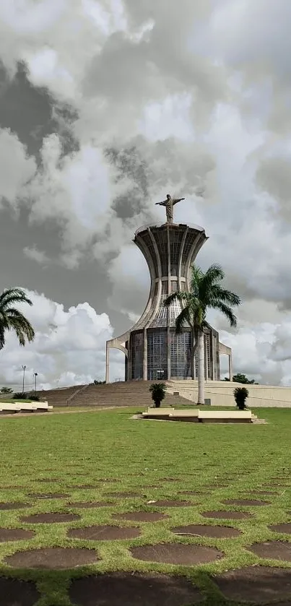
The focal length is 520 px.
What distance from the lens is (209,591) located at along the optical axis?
3.04 meters

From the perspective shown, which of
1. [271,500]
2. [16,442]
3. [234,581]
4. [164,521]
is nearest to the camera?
[234,581]

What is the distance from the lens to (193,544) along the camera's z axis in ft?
13.1

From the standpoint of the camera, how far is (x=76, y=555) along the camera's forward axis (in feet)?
12.1

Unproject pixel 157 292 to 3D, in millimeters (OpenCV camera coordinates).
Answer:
(1618, -1517, 73438)

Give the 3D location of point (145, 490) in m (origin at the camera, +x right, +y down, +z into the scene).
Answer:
(0.00, 2.25, 6.29)

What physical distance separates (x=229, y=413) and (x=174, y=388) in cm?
2849

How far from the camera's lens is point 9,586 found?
3.10 metres

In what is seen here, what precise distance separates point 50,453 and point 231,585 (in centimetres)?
763

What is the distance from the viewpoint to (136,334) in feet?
236

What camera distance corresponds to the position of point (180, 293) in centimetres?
3444

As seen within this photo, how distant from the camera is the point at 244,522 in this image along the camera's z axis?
472 centimetres

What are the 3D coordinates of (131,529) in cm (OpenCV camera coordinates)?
(-12, 192, 445)

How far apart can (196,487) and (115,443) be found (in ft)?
20.2

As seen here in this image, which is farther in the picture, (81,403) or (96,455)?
(81,403)

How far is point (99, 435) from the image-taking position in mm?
15133

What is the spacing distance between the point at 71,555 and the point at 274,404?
49625 millimetres

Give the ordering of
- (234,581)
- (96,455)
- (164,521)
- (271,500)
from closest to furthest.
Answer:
(234,581) < (164,521) < (271,500) < (96,455)

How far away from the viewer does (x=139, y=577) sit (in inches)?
128

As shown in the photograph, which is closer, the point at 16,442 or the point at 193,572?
the point at 193,572

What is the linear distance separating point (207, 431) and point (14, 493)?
40.1 ft

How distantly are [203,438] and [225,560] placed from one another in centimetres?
1126

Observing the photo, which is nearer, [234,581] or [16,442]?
[234,581]
